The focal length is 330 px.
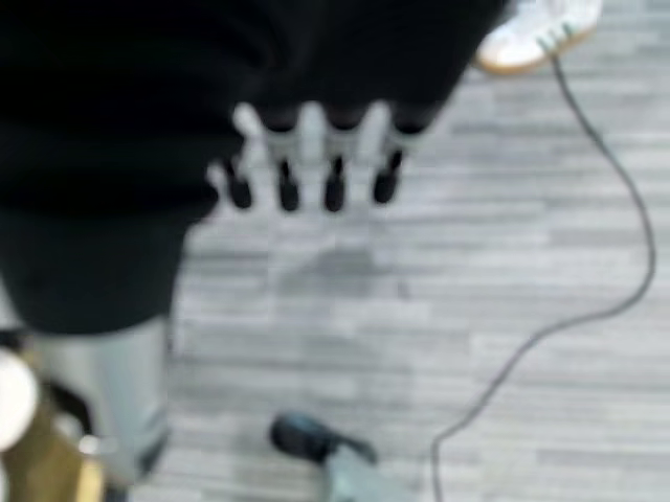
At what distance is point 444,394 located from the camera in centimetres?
57.3

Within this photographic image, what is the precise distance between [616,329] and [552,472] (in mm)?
259

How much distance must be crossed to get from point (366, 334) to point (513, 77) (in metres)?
0.620

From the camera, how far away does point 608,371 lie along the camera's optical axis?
1.796 feet

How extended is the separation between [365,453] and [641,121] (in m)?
0.812

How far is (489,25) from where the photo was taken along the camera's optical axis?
5.53 inches

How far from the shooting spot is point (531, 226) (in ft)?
2.035

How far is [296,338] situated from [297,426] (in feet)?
0.492

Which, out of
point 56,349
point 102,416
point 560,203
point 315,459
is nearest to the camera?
point 56,349

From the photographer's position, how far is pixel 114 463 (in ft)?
0.745

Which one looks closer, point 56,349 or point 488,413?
point 56,349

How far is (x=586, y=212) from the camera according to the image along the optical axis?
2.009ft

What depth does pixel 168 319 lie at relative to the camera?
0.189 m

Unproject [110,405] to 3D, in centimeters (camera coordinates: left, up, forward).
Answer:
(11.9, -7.9, 19.0)

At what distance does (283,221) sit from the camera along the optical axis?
2.273 feet

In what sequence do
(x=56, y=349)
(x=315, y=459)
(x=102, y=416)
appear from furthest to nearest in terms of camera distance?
1. (x=315, y=459)
2. (x=102, y=416)
3. (x=56, y=349)

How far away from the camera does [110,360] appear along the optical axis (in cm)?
17.2

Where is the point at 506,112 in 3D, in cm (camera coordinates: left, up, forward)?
(-38.3, 31.7, 68.2)

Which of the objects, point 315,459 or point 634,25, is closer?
point 315,459

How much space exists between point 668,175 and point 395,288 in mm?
548

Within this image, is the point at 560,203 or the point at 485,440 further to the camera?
the point at 560,203

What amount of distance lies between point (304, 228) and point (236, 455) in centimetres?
44.2

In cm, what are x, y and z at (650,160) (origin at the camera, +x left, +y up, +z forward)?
(-62.4, 20.0, 61.7)
